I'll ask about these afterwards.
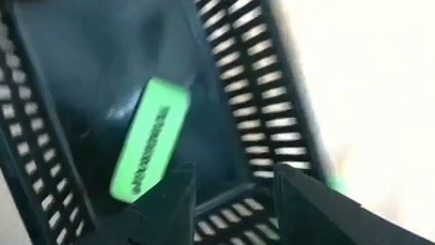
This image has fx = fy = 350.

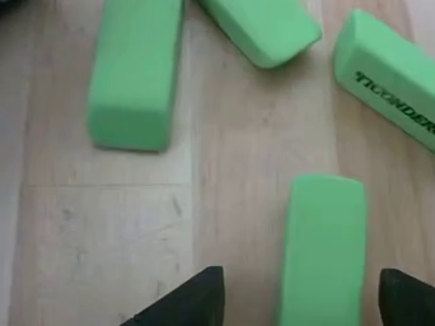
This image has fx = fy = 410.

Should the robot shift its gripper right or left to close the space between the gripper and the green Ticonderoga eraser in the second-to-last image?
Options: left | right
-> left
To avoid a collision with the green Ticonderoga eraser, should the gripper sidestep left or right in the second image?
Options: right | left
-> left
